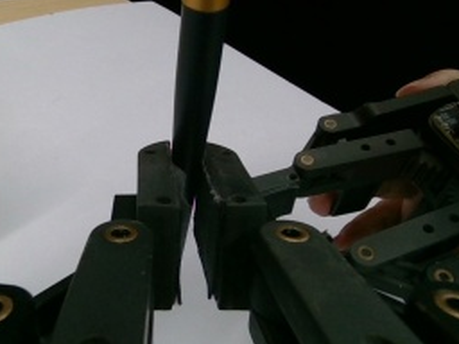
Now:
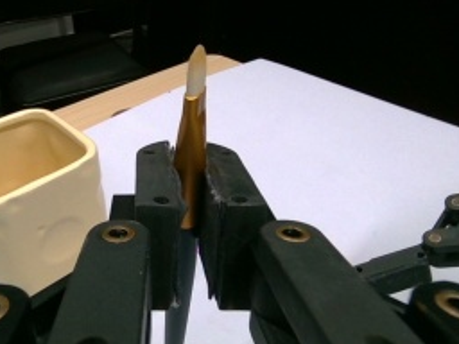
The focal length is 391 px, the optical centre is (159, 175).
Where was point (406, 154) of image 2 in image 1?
[270, 112]
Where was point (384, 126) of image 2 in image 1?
[257, 85]
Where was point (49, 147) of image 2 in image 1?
out of view
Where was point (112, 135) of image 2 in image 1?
out of view
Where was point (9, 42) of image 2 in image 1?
out of view
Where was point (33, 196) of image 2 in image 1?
out of view
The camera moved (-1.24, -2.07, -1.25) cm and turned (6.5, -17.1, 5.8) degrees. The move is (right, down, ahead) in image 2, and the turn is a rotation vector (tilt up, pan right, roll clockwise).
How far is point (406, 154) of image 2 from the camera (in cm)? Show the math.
Same point in image 1: (270, 112)
Lens distortion: small
Without the rotation = (270, 112) rotated by (-6.5, 17.1, -5.8) degrees = (403, 133)
Disparity in y = 133 - 154 = -21 px
Pixels from centre = 133 - 175 = -42 px
Depth = (focal length * move down - pixels from centre * move ahead) / disparity = (391 * (-2.07) - (-42) * (-1.25)) / (-21) = (-809.37 - 52.5) / (-21) = -861.87 / (-21) = 41.0 cm
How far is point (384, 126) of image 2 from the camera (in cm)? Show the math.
Same point in image 1: (257, 85)
Lens distortion: small
Without the rotation = (257, 85) rotated by (-6.5, 17.1, -5.8) degrees = (382, 106)
Disparity in y = 106 - 126 = -20 px
Pixels from centre = 106 - 175 = -69 px
Depth = (focal length * move down - pixels from centre * move ahead) / disparity = (391 * (-2.07) - (-69) * (-1.25)) / (-20) = (-809.37 - 86.25) / (-20) = -895.62 / (-20) = 44.8 cm
